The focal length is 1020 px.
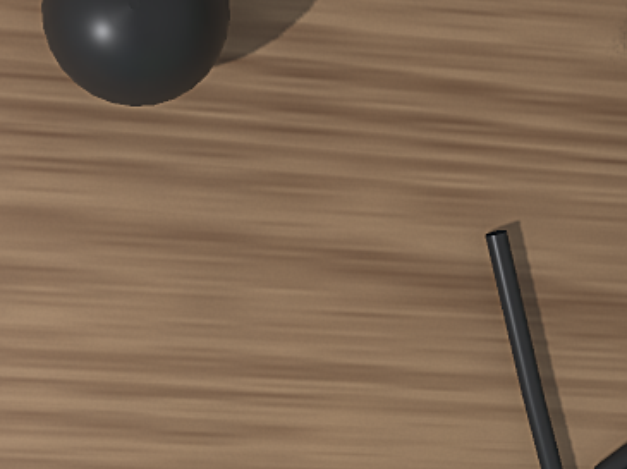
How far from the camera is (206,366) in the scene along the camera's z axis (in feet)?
0.817

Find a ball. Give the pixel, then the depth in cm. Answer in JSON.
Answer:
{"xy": [136, 11], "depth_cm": 19.7}

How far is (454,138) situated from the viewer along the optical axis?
0.823 ft

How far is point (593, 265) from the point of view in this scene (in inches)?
10.25

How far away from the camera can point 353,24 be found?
0.799 feet

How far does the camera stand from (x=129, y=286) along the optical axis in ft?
0.800

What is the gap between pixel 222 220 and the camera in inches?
9.65

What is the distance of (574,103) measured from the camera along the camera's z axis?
254 millimetres
